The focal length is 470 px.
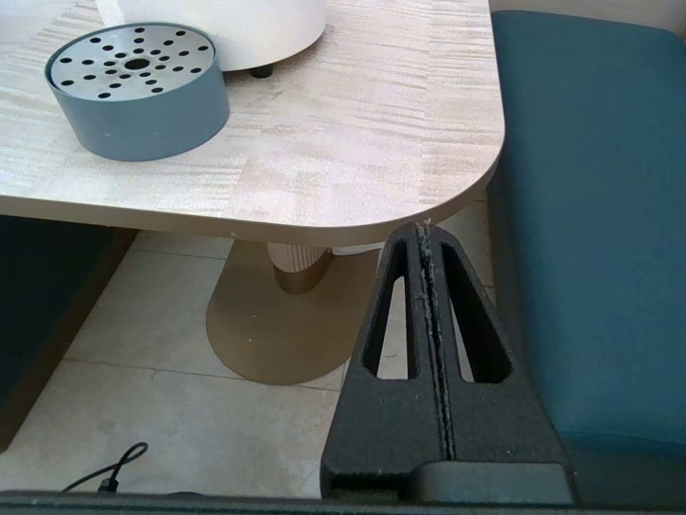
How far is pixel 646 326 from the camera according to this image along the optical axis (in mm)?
560

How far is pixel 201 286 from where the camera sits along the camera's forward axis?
1228 mm

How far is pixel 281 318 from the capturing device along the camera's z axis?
1150 mm

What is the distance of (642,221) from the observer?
672mm

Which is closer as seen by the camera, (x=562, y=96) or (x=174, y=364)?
(x=562, y=96)

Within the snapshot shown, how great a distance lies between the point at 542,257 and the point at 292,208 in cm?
45.0

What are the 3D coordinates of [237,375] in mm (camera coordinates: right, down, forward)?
(-237, 266, 1071)

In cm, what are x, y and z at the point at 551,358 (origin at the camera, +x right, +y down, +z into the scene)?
(25.7, 12.4, 55.3)

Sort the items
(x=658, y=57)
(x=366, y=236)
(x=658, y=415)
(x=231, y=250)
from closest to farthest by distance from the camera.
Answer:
(x=366, y=236), (x=658, y=415), (x=658, y=57), (x=231, y=250)

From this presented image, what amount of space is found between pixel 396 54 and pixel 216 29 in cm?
16.2

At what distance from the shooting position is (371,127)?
0.375 metres

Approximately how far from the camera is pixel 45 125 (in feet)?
1.299

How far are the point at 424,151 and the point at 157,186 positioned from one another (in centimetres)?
19.7

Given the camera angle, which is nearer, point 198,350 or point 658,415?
point 658,415

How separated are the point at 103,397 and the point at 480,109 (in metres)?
1.021

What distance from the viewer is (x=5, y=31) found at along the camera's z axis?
1.675 ft

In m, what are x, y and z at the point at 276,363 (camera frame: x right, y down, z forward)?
(-0.152, 0.242, 1.083)

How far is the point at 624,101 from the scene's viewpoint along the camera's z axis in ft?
2.864

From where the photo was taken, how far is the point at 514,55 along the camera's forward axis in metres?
1.006

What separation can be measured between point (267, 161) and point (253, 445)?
770 mm

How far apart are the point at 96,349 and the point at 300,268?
1.681 ft

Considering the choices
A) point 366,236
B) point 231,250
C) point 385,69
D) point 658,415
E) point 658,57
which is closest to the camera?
point 366,236

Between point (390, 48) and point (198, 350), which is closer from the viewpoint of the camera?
point (390, 48)
